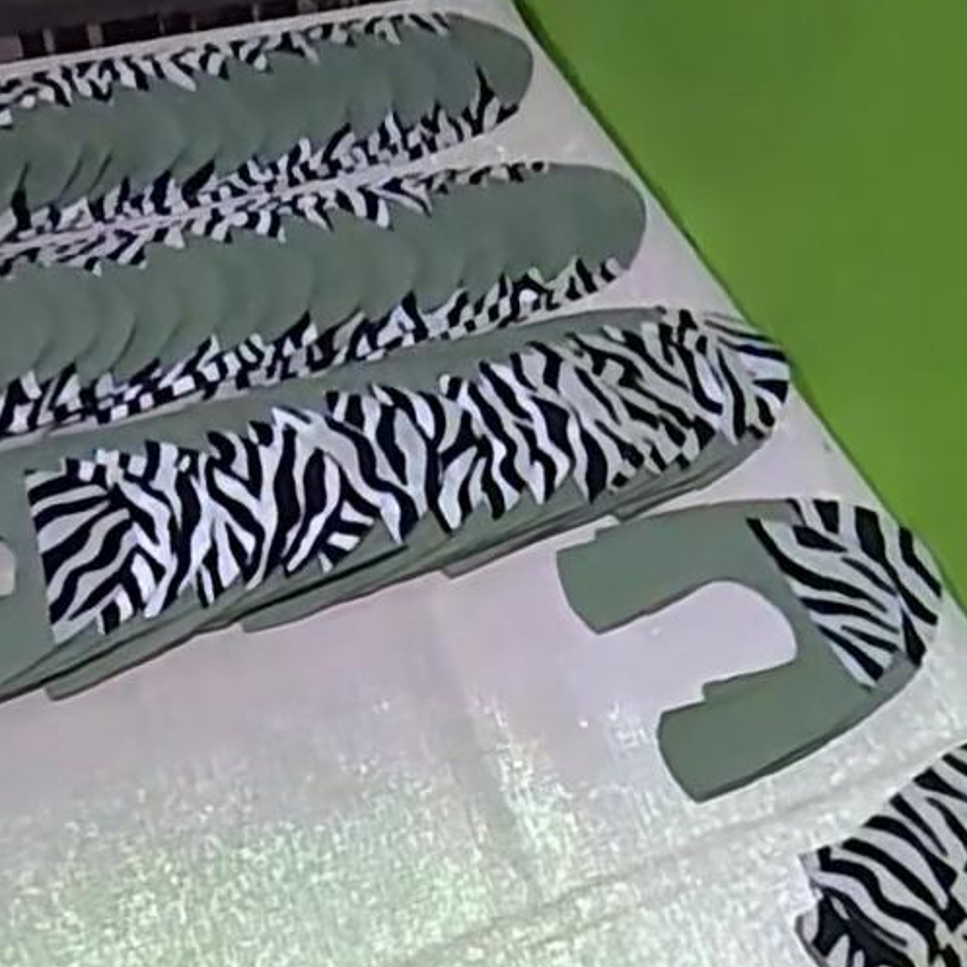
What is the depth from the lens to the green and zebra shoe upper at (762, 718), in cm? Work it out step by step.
Opposite edges: (655, 736), (936, 575)
Physical size across the line of sight ~ 17.3 cm
Apparent size = sqrt((936 - 655)**2 + (736 - 575)**2) = 324 px
Focal length ~ 1210 px
Distance from the camera = focal length * physical size / apparent size = 1210 * 17.3 / 324 = 64.6 cm
